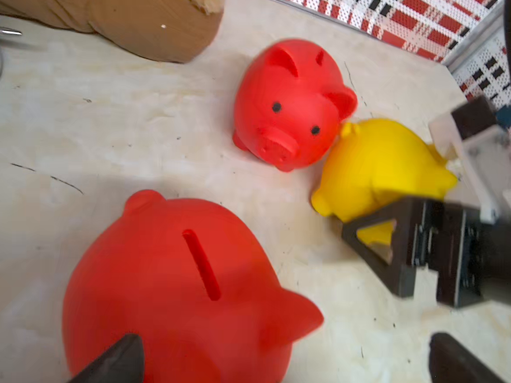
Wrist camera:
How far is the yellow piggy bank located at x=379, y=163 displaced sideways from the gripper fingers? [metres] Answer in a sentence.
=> I need to move sideways to line up with the yellow piggy bank located at x=379, y=163, and the move is 0.084 metres to the right.
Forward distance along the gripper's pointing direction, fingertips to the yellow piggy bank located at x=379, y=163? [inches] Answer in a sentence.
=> Depth-wise, along the approach, the yellow piggy bank located at x=379, y=163 lies in front of the fingers by 7.1 inches.
